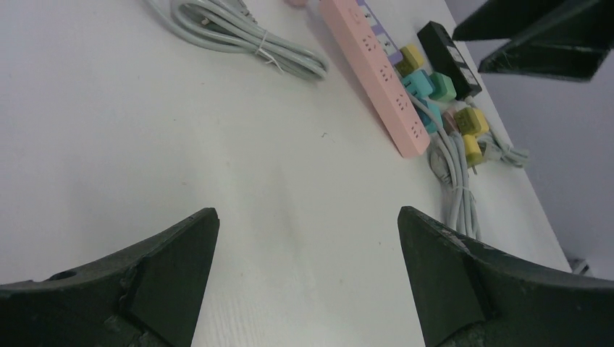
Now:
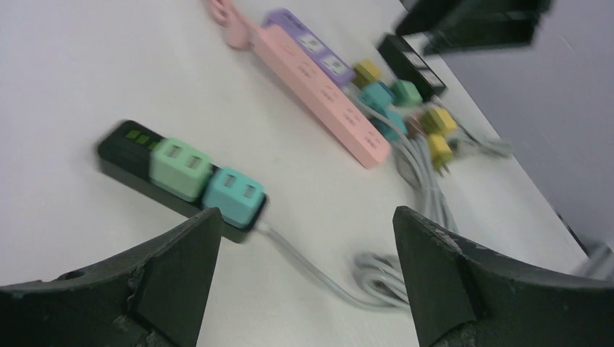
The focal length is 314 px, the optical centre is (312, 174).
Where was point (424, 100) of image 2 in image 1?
[457, 98]
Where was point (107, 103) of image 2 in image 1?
[160, 39]
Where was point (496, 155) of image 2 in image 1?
[511, 164]
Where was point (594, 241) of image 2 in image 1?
[576, 257]
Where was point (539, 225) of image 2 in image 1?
[538, 236]
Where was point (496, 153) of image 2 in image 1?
[512, 162]
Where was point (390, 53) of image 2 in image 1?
[431, 43]
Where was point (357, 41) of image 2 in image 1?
[401, 23]
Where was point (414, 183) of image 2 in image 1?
[445, 181]
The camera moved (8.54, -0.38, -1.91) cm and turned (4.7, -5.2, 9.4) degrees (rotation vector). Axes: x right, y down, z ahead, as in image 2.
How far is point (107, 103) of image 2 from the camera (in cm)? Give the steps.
In image 1: (160, 39)
Lens distortion: small
Corrected for the turn = (160, 39) rotated by (-4.7, 5.2, -9.4) degrees = (181, 95)
Shift in x = 181 − 107 = 74 px
Pixels from centre = 181 − 312 = -131 px
Depth = (focal length × move right − pixels from centre × move ahead) / shift = (314 × 8.54 − (-131) × (-1.91)) / 74 = (2681.56 − 250.21) / 74 = 2431.35 / 74 = 32.9 cm
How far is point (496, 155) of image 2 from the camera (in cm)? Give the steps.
In image 1: (511, 164)
Lens distortion: small
Corrected for the turn = (511, 164) rotated by (-4.7, 5.2, -9.4) degrees = (550, 153)
Shift in x = 550 − 496 = 54 px
Pixels from centre = 550 − 312 = 238 px
Depth = (focal length × move right − pixels from centre × move ahead) / shift = (314 × 8.54 − 238 × (-1.91)) / 54 = (2681.56 − (-454.58)) / 54 = 3136.14 / 54 = 58.1 cm
